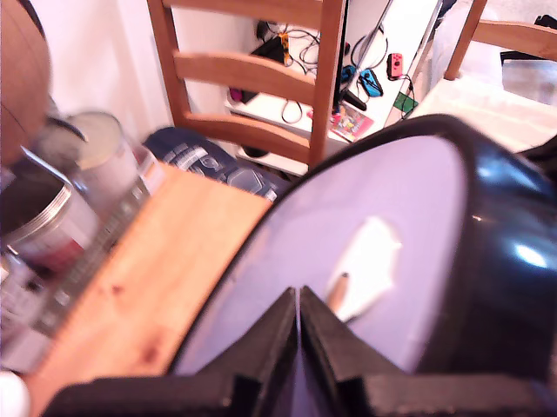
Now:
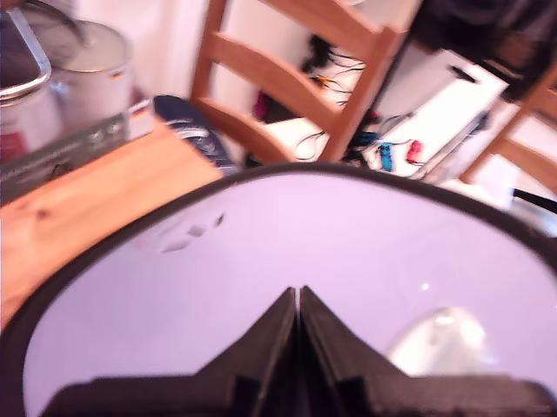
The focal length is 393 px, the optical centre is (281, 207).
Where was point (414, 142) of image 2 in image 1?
[390, 56]
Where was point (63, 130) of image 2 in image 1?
[99, 218]
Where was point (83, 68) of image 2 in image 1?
[94, 163]
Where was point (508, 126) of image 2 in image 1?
[474, 11]
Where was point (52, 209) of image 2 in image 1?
[123, 283]
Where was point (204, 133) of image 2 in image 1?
[203, 151]
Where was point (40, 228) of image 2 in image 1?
[121, 302]
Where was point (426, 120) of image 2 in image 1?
[392, 28]
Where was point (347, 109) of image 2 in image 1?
[321, 77]
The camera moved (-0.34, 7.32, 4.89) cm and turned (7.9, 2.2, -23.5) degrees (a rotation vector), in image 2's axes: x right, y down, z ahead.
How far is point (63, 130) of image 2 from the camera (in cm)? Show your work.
Match in image 1: (99, 218)
Lens distortion: small
Without the rotation = (99, 218) rotated by (-7.9, -2.2, 23.5) degrees = (81, 193)
Shift in y = 193 − 130 = 63 px
Pixels from centre = 193 − 207 = -14 px
Depth = (focal length × move down − pixels from centre × move ahead) ÷ shift = (393 × 7.32 − (-14) × 4.89) ÷ 63 = (2876.76 − (-68.46)) ÷ 63 = 2945.22 ÷ 63 = 46.7 cm
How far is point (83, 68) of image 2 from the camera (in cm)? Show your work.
Match in image 1: (94, 163)
Lens distortion: small
Without the rotation = (94, 163) rotated by (-7.9, -2.2, 23.5) degrees = (102, 142)
Shift in y = 142 − 68 = 74 px
Pixels from centre = 142 − 207 = -65 px
Depth = (focal length × move down − pixels from centre × move ahead) ÷ shift = (393 × 7.32 − (-65) × 4.89) ÷ 74 = (2876.76 − (-317.85)) ÷ 74 = 3194.61 ÷ 74 = 43.2 cm
